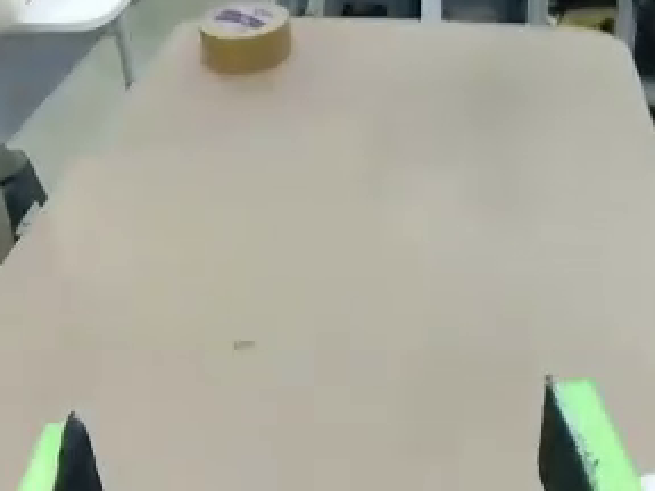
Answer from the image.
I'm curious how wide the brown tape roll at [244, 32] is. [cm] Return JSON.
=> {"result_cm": 11}
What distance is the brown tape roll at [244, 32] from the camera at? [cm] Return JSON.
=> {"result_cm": 95}
